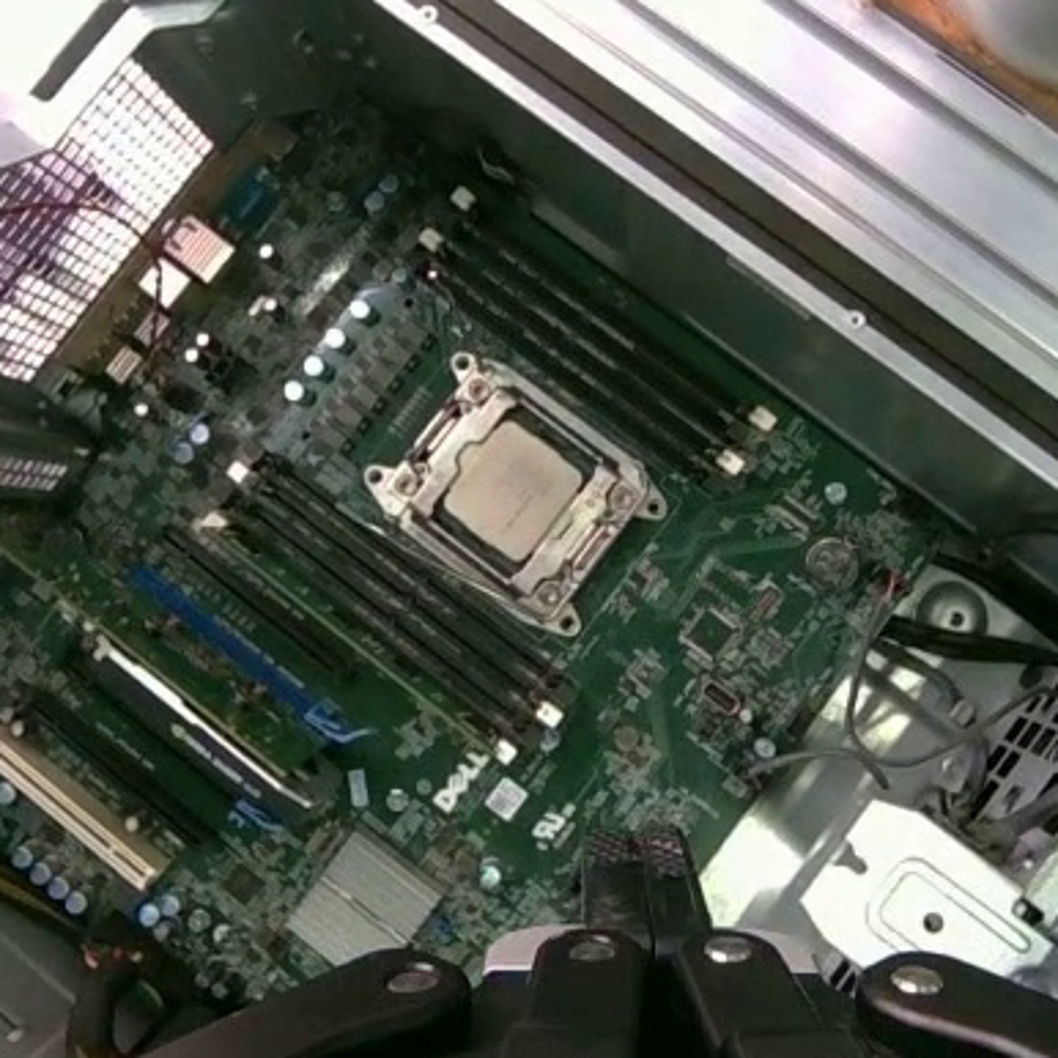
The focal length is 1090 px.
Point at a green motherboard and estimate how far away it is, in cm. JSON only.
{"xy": [481, 631], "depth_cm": 41.1}
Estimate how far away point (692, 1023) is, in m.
0.101
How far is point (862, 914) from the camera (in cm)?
32.4
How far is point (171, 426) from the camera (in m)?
0.428
